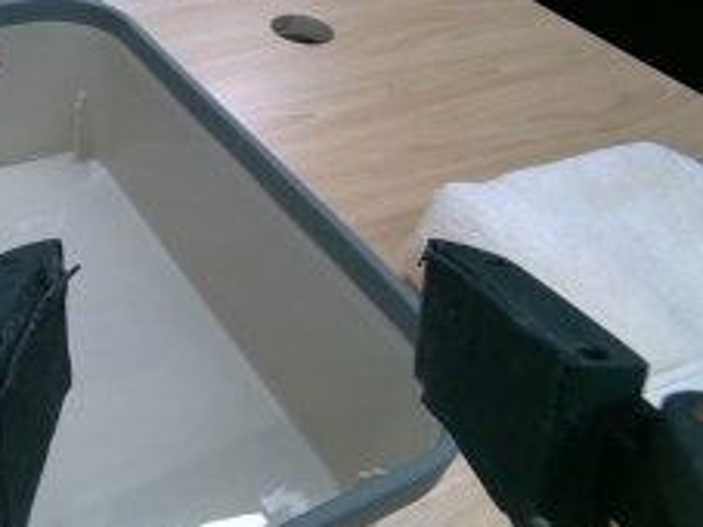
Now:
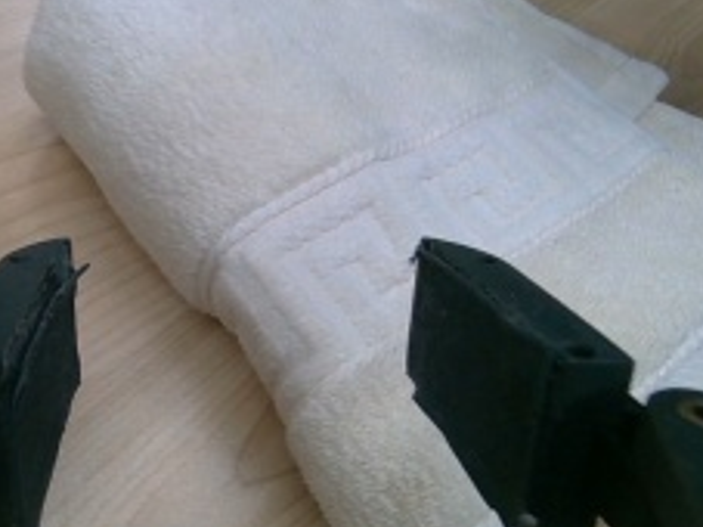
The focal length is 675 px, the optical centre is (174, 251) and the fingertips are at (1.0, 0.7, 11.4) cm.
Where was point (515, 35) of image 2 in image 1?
out of view
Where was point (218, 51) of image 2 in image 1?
[583, 270]
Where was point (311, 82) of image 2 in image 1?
[652, 303]
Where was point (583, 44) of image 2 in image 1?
out of view
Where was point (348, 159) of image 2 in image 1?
[688, 366]
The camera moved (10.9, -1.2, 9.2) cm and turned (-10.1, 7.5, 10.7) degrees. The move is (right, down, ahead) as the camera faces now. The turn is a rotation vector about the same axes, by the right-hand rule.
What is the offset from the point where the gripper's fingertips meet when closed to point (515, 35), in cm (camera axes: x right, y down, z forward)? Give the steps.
In image 1: out of view, so can't triangulate
Depth by eye ≈ 23.1 cm
Right of the camera ≈ 11.8 cm
Down from the camera ≈ -7.5 cm
From the fingertips = (right, down, depth) − fingertips = (11.8, -7.5, 23.1) − (1.0, 0.7, 11.4) = (10.8, -8.2, 11.7) cm
If I closed now, would that point be between the fingertips? no
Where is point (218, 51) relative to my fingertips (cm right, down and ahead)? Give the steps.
In image 1: (583, 270)
Lens distortion: small
With the camera's turn undone = (583, 270) rotated by (10.1, -7.5, -10.7) degrees = (463, 88)
Parallax in x = 463 − 218 = 245 px
Pixels from centre = 463 − 174 = 289 px
Depth = (focal length × move right − pixels from centre × move ahead) ÷ parallax = (675 × 10.9 − 289 × 9.2) ÷ 245 = (7357.5 − 2658.8) ÷ 245 = 4698.7 ÷ 245 = 19.2 cm
Right of the camera = (x − centre x) × depth ÷ focal length = (218 − 174) × 19.2 ÷ 675 = 1.3 cm
Down from the camera = (y − centre y) × depth ÷ focal length = (51 − 251) × 19.2 ÷ 675 = -5.7 cm
From the fingertips = (right, down, depth) − fingertips = (1.3, -5.7, 19.2) − (1.0, 0.7, 11.4) = (0.3, -6.4, 7.8) cm
If I closed now, would that point be between the fingertips? no
